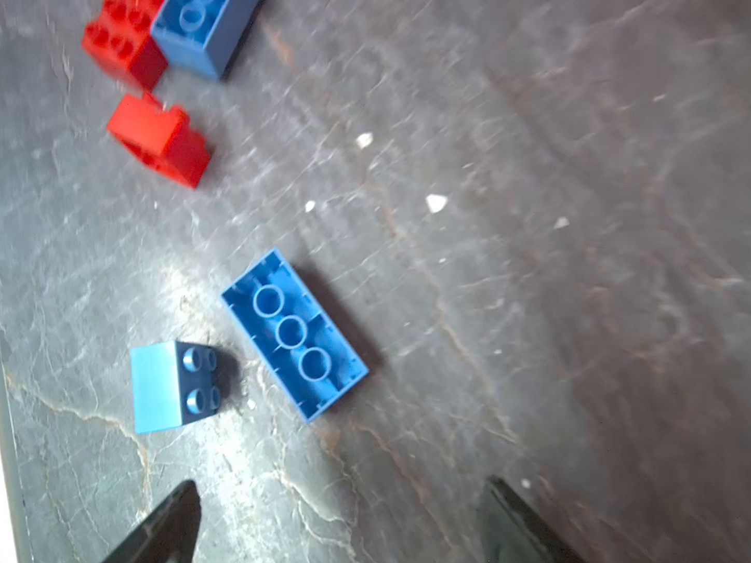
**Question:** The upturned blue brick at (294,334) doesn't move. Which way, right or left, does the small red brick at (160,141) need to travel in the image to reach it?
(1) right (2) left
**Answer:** (1) right

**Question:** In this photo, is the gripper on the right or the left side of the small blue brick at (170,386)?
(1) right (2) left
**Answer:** (1) right

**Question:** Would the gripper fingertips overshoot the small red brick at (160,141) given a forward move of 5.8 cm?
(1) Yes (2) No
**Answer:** (2) No

